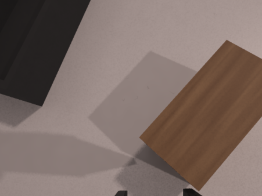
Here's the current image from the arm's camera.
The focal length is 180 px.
fingertips to the tray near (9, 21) (cm): 24.9
